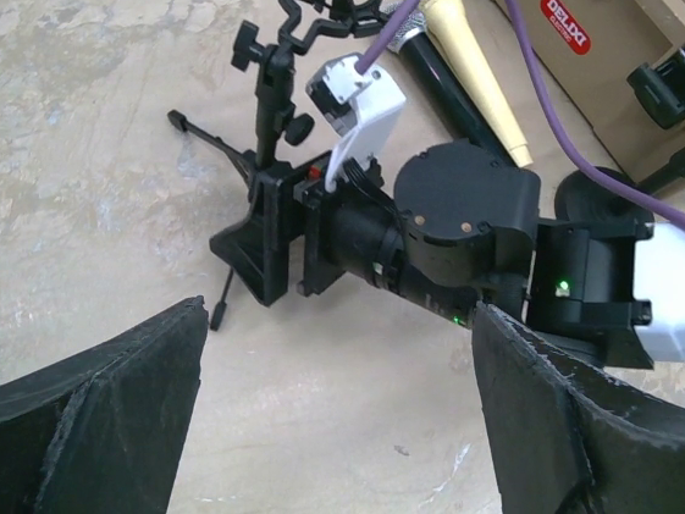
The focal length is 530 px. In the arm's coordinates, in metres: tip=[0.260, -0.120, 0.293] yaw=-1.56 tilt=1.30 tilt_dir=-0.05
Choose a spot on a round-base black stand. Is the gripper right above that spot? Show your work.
Round-base black stand: at (587, 203)
Where the gripper would land: (271, 416)
Offset right in the picture ≈ 0.294 m
Offset up in the picture ≈ 0.206 m
Picture right, in the arm's axes = (cos(yaw), sin(yaw)) = (cos(-1.56), sin(-1.56)) = (0.011, -1.000)
Picture up, in the arm's axes = (-sin(yaw), cos(yaw)) = (1.000, 0.011)
Move = offset right * picture right + offset up * picture up = 0.294 * (0.011, -1.000) + 0.206 * (1.000, 0.011) = (0.209, -0.292) m
New position = tip + move = (0.260, -0.120) + (0.209, -0.292) = (0.469, -0.412) m
Distance to move = sqrt(0.209^2 + (-0.292)^2) = 0.359 m
Lined up (within 0.02 m)? 0.359 >= 0.02, so no
